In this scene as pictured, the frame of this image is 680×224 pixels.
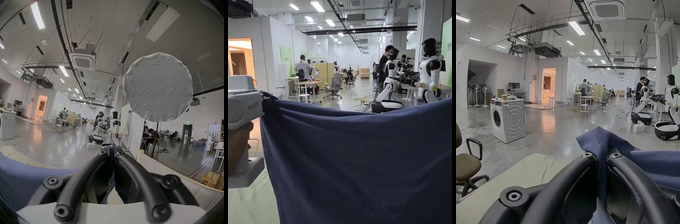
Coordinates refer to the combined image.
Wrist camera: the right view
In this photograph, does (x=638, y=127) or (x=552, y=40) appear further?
(x=552, y=40)

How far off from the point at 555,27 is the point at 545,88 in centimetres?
411.2

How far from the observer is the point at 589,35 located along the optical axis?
20.244 feet

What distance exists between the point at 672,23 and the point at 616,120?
5716mm

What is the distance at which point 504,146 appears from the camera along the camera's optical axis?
86.54 inches

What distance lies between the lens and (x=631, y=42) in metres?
6.325

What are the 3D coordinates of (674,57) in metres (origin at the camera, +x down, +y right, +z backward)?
(-2.490, 4.893, -3.719)

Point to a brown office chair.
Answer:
[456, 158]

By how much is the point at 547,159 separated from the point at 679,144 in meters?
2.594

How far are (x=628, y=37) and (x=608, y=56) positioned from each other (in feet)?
6.152

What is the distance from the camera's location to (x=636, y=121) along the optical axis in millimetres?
3374

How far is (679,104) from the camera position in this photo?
2.495 m

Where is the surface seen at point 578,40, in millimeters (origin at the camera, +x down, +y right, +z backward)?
(-4516, 455, -6809)

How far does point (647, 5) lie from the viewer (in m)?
2.989

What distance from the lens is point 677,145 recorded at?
5.657ft

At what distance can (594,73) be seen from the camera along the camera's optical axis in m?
7.281

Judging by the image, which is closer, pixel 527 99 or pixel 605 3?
pixel 605 3

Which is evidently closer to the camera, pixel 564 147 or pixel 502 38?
pixel 564 147

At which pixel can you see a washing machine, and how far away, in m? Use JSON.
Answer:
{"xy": [508, 120], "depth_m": 2.293}
